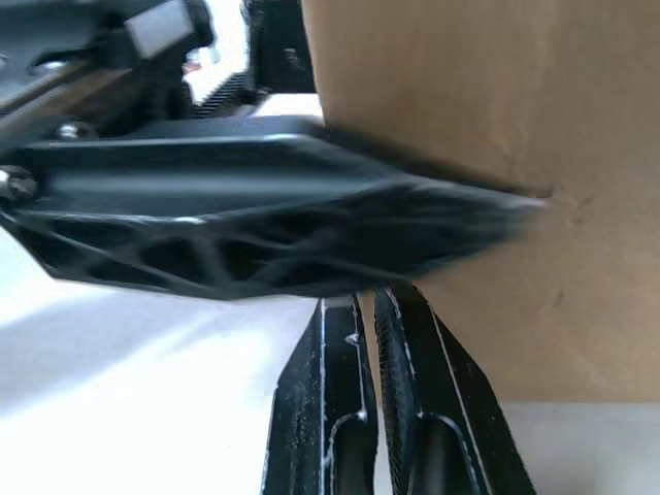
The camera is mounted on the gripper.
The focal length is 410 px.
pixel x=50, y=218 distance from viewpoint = 6 centimetres
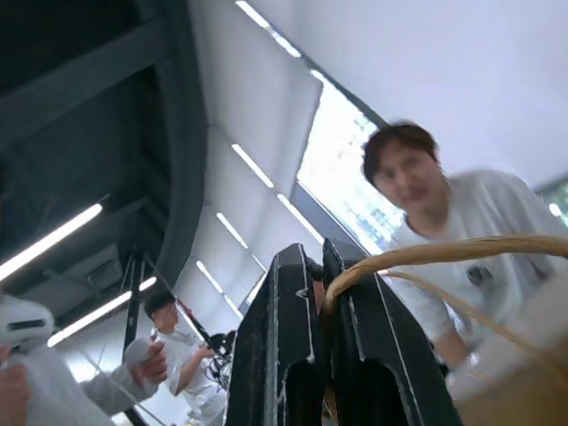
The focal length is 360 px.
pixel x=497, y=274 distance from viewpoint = 76 centimetres
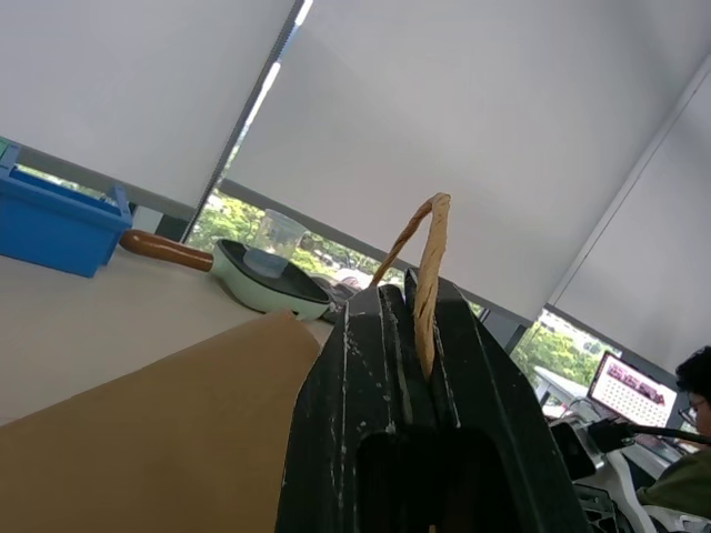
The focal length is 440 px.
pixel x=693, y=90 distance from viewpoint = 147 centimetres
